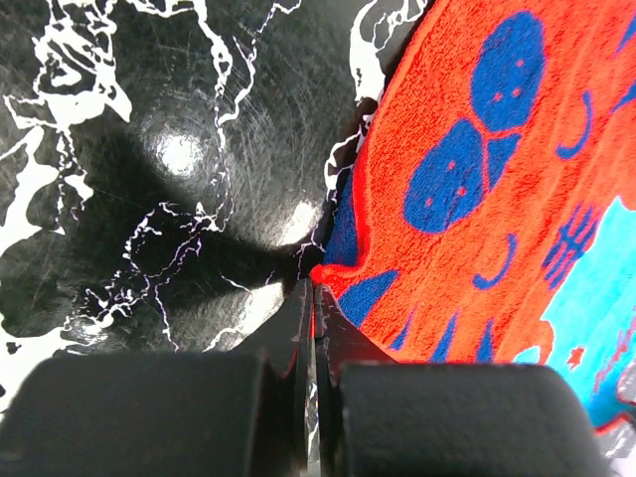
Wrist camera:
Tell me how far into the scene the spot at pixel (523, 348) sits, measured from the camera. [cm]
Roughly 28.8 centimeters from the viewpoint.
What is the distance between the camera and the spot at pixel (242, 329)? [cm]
Looks like 15.5 centimeters.
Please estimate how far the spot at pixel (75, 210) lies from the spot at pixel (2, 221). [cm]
Somewhere around 1.7 centimeters.
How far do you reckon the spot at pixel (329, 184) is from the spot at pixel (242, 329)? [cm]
Around 6.7 centimeters, point to point.
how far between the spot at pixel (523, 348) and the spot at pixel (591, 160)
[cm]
14.1 centimeters
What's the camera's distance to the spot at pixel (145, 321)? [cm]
Approximately 13.3 centimeters.
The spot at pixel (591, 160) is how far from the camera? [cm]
25.2 centimeters from the camera.
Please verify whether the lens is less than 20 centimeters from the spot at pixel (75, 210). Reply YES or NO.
YES.
